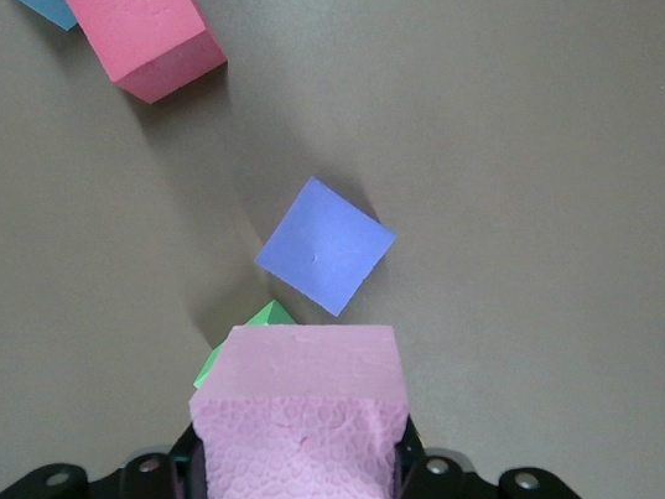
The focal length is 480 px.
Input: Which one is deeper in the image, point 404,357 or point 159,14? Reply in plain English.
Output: Point 404,357 sits farther back.
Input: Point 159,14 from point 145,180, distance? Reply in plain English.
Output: Looks like 11.0 centimeters.
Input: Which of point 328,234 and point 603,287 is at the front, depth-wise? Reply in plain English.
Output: Point 328,234, I think.
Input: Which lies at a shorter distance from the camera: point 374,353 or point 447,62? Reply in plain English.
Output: Looks like point 374,353.
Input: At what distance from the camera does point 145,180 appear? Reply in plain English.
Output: 32.7 centimeters.
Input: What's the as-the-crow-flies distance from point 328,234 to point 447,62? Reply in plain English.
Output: Roughly 15.1 centimeters.
